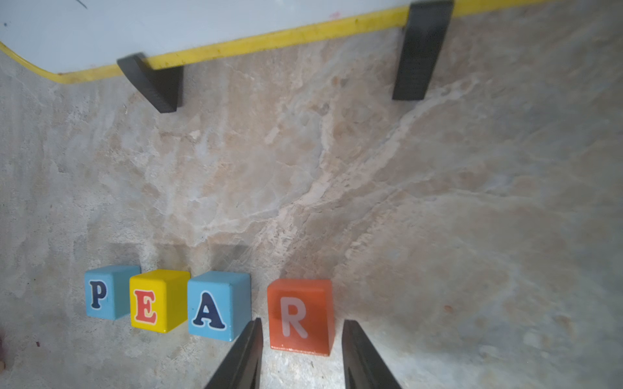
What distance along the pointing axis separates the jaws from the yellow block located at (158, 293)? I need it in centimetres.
Roughly 3.1 centimetres ahead of the tips.
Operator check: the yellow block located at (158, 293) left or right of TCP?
The answer is left.
